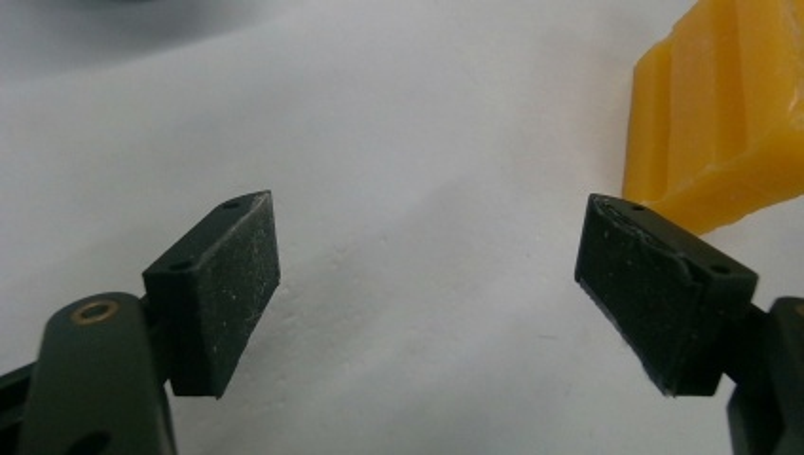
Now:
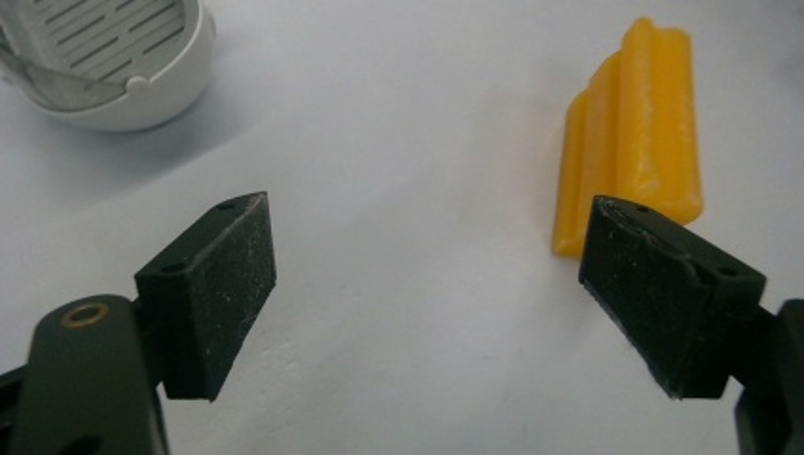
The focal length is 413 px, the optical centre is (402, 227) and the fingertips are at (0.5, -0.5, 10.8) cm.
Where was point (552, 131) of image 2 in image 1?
[620, 86]
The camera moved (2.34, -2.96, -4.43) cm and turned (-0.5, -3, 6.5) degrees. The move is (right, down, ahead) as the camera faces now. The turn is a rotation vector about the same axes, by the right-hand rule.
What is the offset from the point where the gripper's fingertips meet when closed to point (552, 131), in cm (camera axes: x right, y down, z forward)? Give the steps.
Match in image 1: (620, 86)
Lens distortion: small
With the camera's turn undone = (620, 86) rotated by (0.5, 3, -6.5) degrees = (631, 52)
Disparity in x = 631 − 552 = 79 px
Pixels from centre = 631 − 402 = 229 px
Depth = (focal length × move right − pixels from centre × move ahead) ÷ disparity = (413 × 2.34 − 229 × (-4.43)) ÷ 79 = (966.42 − (-1014.47)) ÷ 79 = 1980.89 ÷ 79 = 25.1 cm
Right of the camera = (x − centre x) × depth ÷ focal length = (552 − 402) × 25.1 ÷ 413 = 9.1 cm
Down from the camera = (y − centre y) × depth ÷ focal length = (131 − 227) × 25.1 ÷ 413 = -5.8 cm
Offset = (right, down, depth) − fingertips = (9.1, -5.8, 25.1) − (0.5, -0.5, 10.8) = (8.6, -5.3, 14.3) cm
Would closing now pinch that exact spot? no
